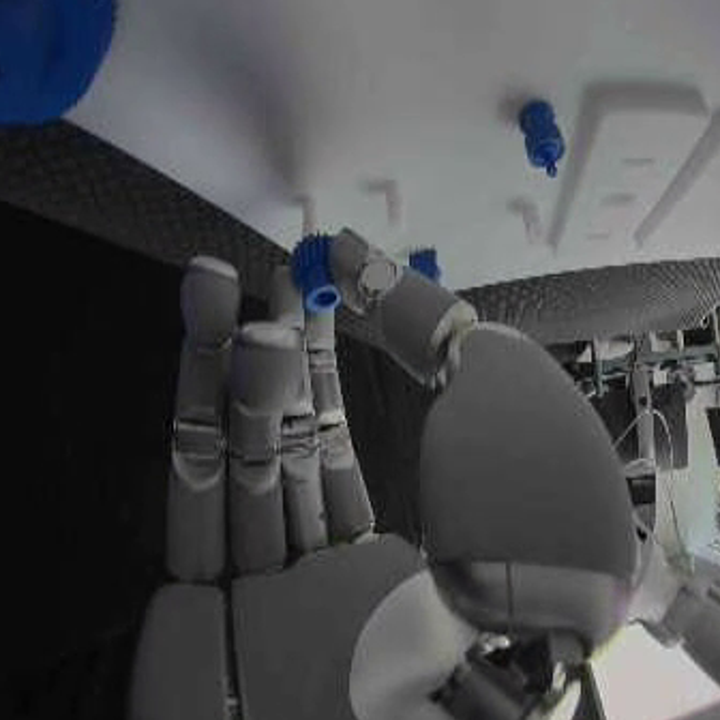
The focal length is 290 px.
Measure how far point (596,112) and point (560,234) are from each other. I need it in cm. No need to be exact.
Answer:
Around 9cm.
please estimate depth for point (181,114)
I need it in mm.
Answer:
Maybe 77mm.
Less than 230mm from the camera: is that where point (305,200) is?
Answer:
Yes.
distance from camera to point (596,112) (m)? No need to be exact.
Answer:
The camera is 0.07m from point (596,112).
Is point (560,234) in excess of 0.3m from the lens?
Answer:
No.
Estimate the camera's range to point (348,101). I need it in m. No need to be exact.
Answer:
The depth is 0.08m.
